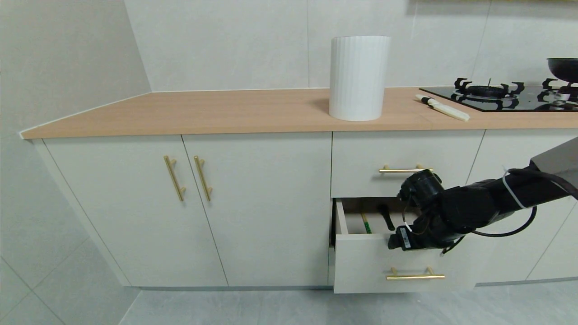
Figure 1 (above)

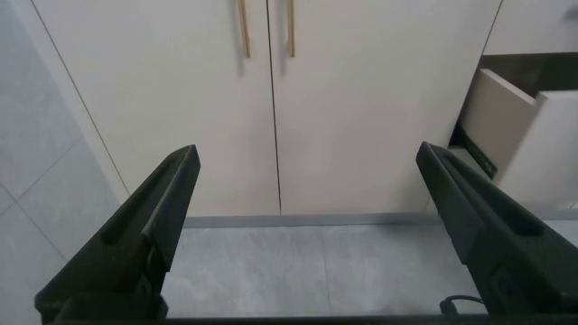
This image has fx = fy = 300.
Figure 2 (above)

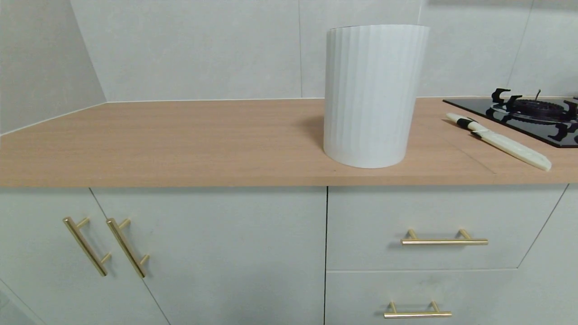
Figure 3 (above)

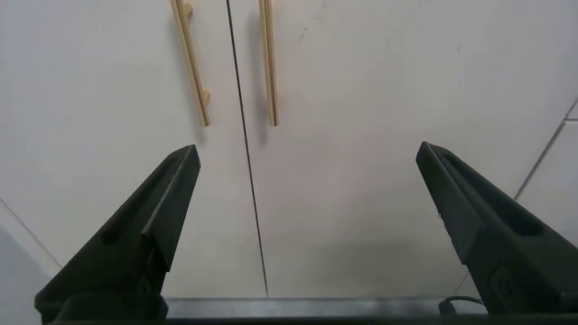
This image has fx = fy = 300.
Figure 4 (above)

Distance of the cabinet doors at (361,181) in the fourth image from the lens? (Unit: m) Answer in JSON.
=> {"estimate_m": 0.41}
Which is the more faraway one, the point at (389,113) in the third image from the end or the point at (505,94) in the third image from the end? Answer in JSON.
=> {"estimate": "point at (389,113) in the third image from the end"}
